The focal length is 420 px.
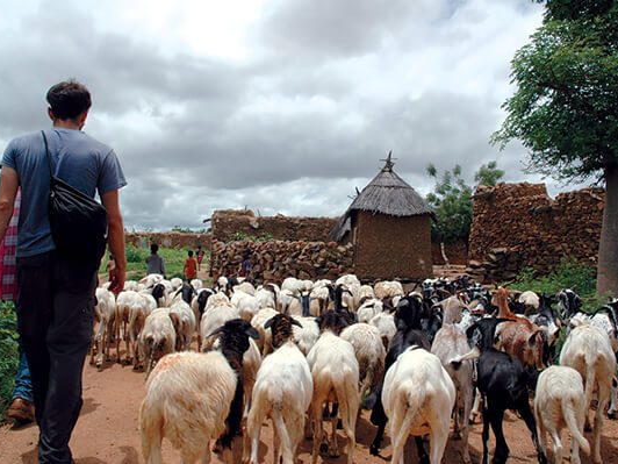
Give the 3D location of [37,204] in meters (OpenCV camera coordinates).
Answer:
(-1.65, -0.17, 2.56)

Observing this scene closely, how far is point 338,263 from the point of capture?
45.3 feet

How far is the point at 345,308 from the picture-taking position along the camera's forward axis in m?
7.23

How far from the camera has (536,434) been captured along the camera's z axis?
3.74 meters

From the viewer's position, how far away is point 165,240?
31412mm

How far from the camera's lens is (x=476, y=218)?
19.0m

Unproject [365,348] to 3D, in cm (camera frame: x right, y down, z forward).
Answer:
(66, 136, 495)

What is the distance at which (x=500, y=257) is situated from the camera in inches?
664

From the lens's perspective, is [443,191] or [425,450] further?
[443,191]

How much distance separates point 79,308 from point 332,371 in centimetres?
224

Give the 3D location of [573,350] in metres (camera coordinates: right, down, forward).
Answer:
(2.86, 1.29, 4.62)

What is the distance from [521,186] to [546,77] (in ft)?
29.1

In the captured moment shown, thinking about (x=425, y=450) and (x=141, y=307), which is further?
(x=141, y=307)

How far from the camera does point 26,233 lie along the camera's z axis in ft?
8.36

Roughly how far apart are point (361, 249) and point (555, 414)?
10.6 metres

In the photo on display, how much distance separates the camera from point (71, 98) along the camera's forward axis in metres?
2.79

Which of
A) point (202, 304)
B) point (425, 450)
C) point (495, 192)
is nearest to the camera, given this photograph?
point (425, 450)

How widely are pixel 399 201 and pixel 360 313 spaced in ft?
26.4

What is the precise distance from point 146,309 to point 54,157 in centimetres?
502

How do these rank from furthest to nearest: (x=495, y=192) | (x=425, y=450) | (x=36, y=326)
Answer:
(x=495, y=192) → (x=425, y=450) → (x=36, y=326)

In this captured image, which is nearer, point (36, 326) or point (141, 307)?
point (36, 326)

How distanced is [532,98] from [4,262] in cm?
1132

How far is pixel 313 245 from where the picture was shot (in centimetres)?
1402
